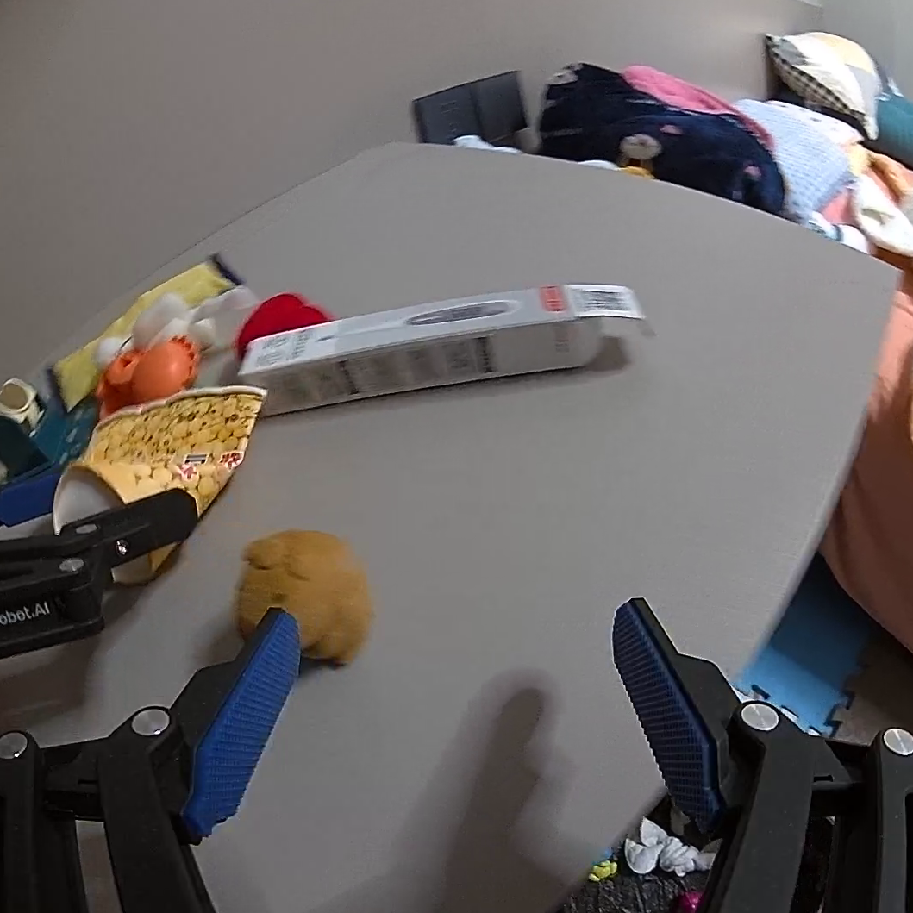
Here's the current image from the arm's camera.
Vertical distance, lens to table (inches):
6
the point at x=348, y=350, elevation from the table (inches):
1
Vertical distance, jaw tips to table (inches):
1
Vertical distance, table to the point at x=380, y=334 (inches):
1
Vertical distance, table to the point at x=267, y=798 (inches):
0
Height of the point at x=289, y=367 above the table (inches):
1
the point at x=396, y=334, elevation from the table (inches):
1
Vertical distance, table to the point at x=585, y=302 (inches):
1
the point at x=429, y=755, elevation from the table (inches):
0
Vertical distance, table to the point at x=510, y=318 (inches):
1
